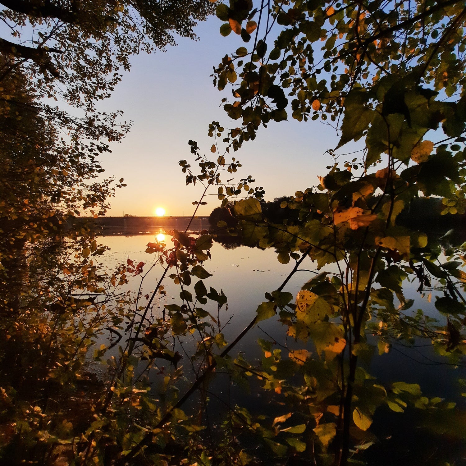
Input: longest dimension the green leaf at (355, 117)
(Unit: inches) No need to be exact.
Output: 4 inches
Input: How far off is the yellow leaf at (395, 243) from whoever took this picture? (Unit: inches) No need to be exact.
Output: 18 inches
